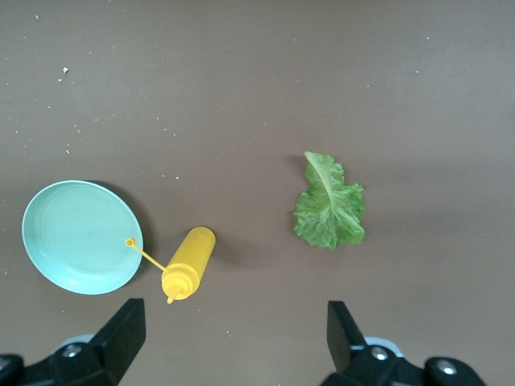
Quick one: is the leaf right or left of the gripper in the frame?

right

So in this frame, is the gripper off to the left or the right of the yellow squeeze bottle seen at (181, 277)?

right

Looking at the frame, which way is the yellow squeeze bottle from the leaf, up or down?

down

